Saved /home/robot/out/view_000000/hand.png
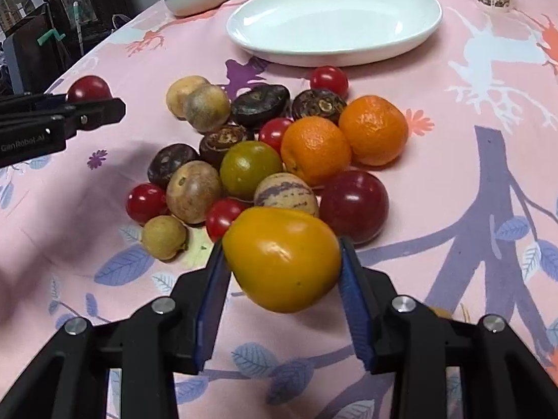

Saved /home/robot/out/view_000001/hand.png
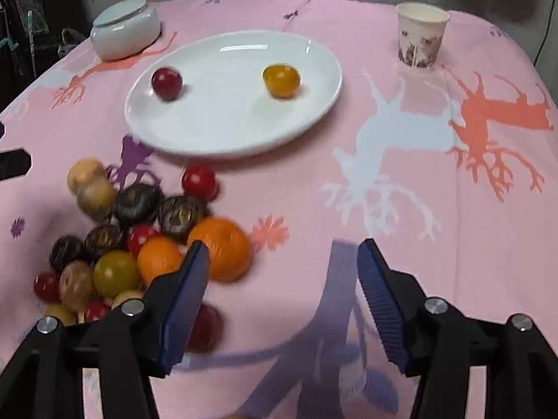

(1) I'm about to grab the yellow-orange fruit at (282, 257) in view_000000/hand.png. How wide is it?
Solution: Approx. 3.8 centimeters
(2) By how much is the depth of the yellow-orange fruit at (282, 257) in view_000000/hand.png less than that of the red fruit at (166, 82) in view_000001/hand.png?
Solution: 24.9 centimeters
